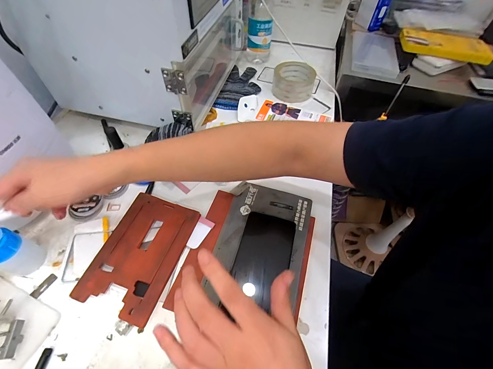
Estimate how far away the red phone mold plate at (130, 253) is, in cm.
35.3
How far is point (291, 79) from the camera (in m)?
0.57
